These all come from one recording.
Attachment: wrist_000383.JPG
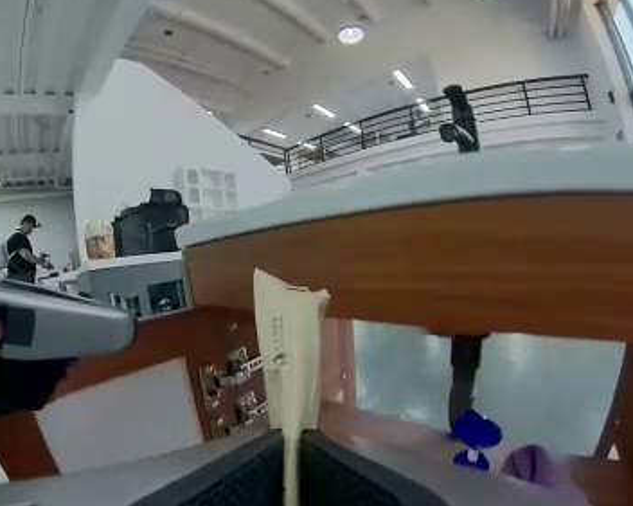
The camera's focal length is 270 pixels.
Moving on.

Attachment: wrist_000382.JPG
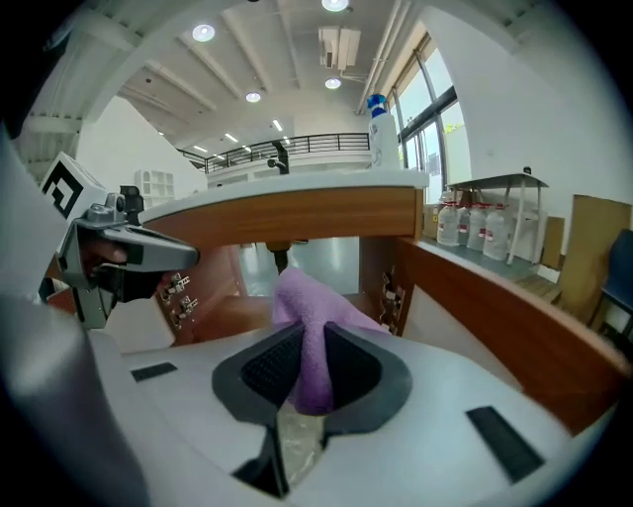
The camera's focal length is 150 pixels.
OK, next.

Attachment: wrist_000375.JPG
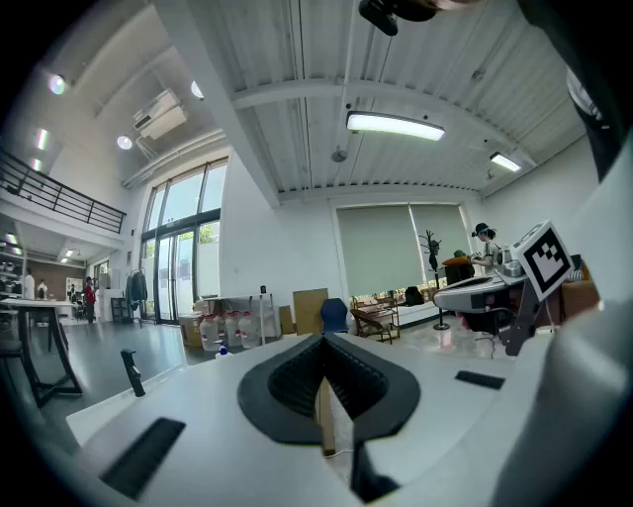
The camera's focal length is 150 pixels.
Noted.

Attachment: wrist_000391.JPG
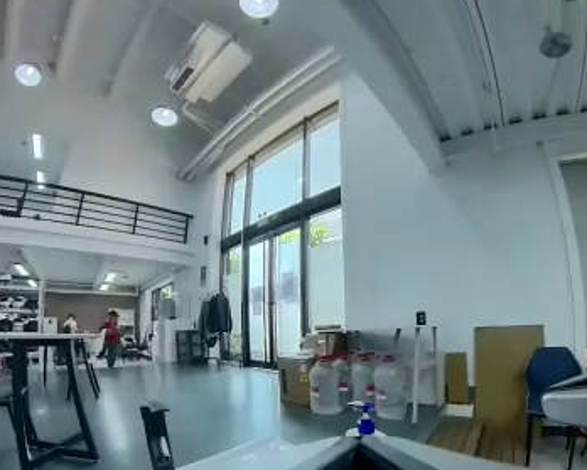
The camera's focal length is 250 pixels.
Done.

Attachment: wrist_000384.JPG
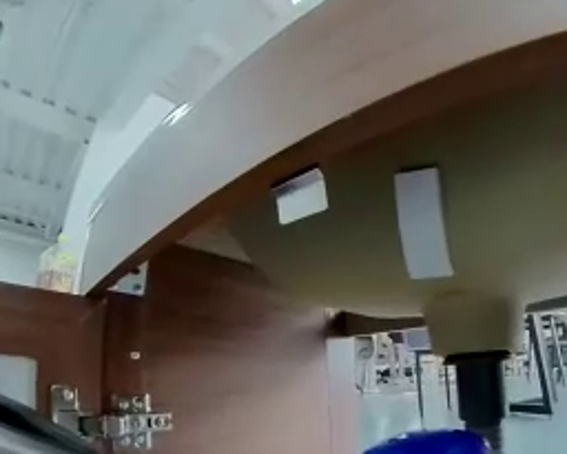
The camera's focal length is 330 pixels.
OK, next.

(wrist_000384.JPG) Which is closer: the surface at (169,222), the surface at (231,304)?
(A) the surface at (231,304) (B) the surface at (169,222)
B
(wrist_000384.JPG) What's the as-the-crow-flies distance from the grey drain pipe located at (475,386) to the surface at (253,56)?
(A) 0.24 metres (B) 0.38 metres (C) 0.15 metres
A
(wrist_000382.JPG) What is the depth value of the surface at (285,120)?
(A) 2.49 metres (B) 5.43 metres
B
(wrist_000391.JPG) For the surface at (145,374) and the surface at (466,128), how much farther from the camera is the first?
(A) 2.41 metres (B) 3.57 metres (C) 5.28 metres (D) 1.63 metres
D
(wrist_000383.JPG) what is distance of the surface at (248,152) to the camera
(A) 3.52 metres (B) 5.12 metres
B
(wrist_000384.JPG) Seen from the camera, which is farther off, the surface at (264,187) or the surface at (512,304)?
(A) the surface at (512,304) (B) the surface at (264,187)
A
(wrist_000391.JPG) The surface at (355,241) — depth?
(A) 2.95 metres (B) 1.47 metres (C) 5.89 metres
A
